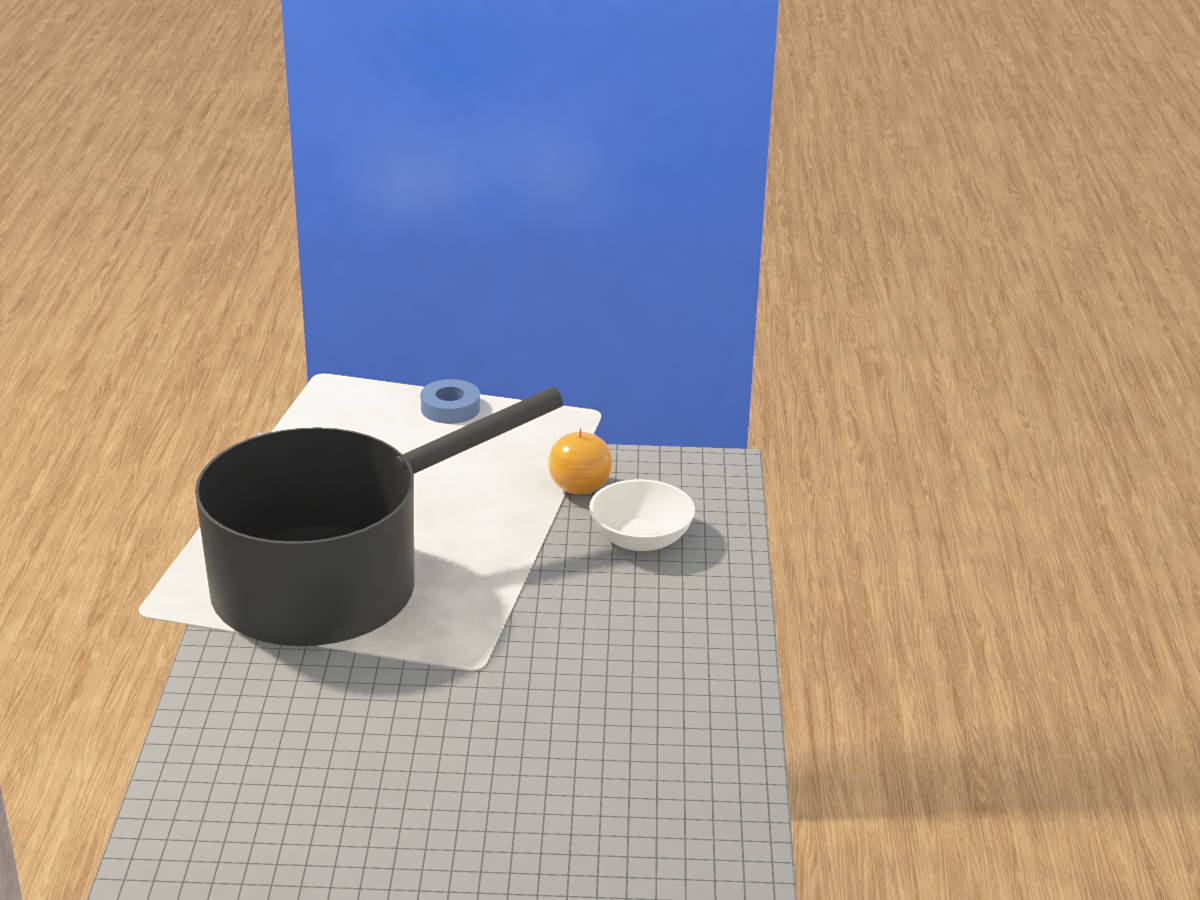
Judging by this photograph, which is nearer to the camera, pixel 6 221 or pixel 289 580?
pixel 289 580

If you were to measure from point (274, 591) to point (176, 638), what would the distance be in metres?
1.517

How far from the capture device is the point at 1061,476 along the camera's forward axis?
362.3 cm

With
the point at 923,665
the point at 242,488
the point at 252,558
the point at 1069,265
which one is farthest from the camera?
the point at 1069,265

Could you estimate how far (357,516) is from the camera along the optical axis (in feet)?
6.119

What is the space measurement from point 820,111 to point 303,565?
3813mm

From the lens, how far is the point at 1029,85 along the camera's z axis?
5.439m

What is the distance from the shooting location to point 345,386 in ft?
6.976

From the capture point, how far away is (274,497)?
6.062 feet

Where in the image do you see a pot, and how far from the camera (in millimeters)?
(319, 505), 1866 millimeters

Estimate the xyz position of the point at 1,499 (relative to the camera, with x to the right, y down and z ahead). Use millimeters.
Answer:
(-1103, 91, 3481)

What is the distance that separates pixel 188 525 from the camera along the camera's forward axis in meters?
3.420

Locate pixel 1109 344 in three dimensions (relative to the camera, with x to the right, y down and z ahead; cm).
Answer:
(110.3, -22.8, 408.8)

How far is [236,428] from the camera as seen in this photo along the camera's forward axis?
12.186ft

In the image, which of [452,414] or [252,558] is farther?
[452,414]

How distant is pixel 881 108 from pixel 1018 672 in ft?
8.305

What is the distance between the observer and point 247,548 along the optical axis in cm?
166.8

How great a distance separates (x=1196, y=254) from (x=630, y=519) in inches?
117.38
